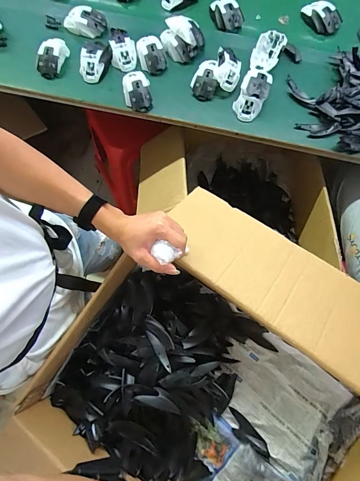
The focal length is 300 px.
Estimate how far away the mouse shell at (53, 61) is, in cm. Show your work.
Edge pixels: (53, 38), (53, 79)
Actual size ~ 10.4 cm
Apparent size = 79 - 38 = 41 px
Distance from the camera = focal length * actual size / apparent size = 300 * 10.4 / 41 = 76.1 cm
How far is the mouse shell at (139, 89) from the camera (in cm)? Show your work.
Edge pixels: (135, 71), (141, 112)
Actual size ~ 10.4 cm
Apparent size = sqrt((141 - 135)**2 + (112 - 71)**2) = 41 px
Distance from the camera = focal length * actual size / apparent size = 300 * 10.4 / 41 = 76.1 cm
